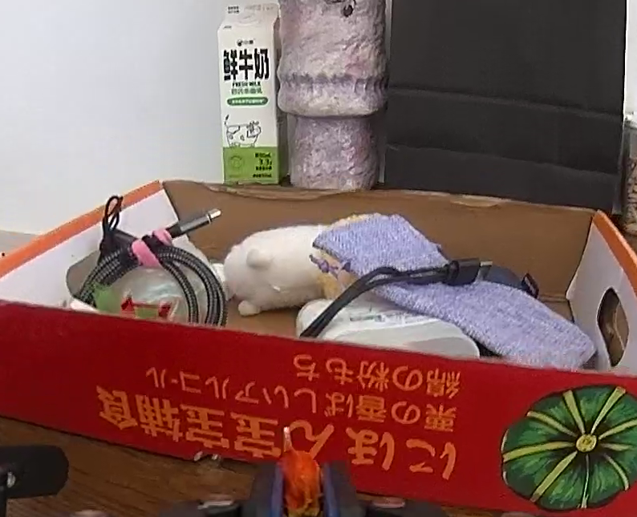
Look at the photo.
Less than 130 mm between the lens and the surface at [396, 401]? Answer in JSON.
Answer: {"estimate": false}
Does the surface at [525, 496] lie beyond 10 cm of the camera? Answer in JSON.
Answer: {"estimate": true}
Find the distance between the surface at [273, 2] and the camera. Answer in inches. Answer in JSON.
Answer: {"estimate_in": 28.3}
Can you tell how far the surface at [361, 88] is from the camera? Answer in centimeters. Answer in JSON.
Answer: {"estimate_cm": 65.6}
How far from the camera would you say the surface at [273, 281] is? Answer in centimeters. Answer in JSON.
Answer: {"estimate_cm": 37.0}
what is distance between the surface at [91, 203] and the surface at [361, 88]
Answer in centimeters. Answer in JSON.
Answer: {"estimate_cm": 59.5}
